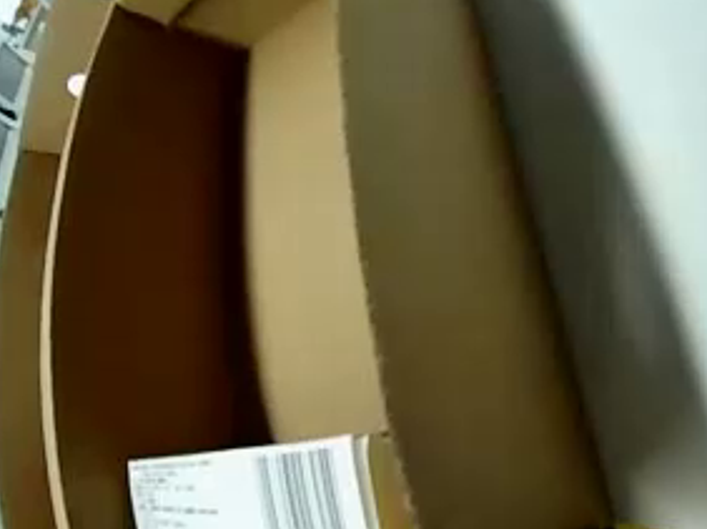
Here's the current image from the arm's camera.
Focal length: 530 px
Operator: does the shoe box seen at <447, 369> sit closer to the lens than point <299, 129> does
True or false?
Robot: true
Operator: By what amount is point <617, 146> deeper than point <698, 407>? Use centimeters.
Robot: roughly 2.9 cm
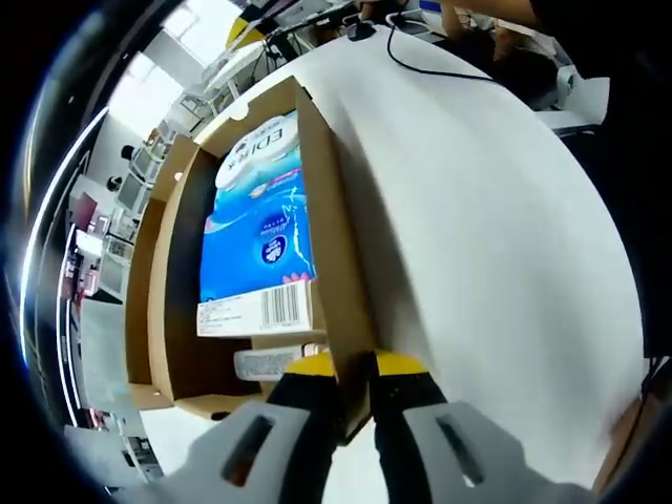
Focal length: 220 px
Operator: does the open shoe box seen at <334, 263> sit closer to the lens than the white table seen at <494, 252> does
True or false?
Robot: true
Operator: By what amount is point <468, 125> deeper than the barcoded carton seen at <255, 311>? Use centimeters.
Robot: roughly 5.5 cm
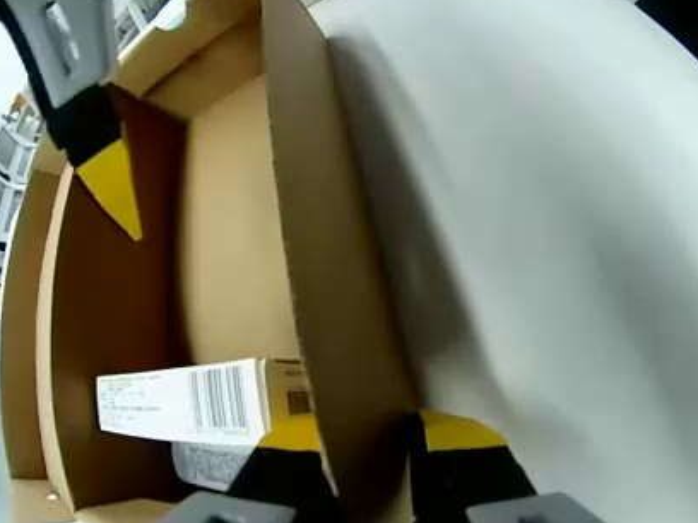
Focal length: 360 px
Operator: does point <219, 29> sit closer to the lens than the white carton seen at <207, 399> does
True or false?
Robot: false
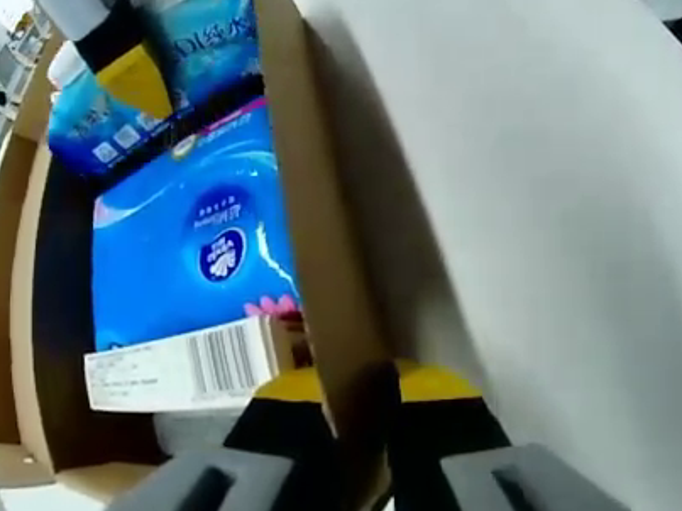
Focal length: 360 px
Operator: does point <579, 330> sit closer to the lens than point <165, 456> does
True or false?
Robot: true
